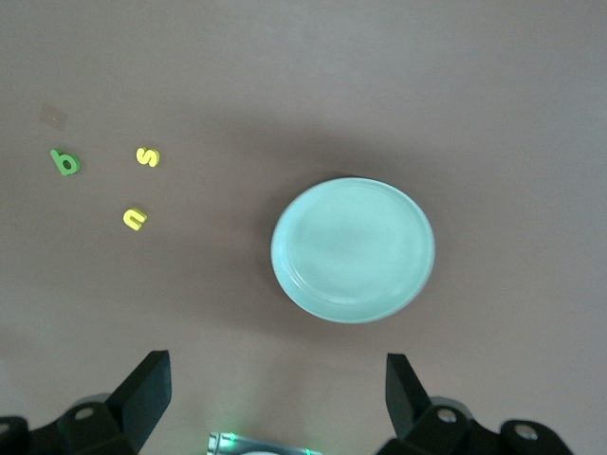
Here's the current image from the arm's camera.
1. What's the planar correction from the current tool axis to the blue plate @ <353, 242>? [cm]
Move 7.4 centimeters right and 0.7 centimeters up to align with the blue plate @ <353, 242>.
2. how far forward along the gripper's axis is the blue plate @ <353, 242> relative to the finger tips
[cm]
The blue plate @ <353, 242> is 31.0 centimeters ahead.
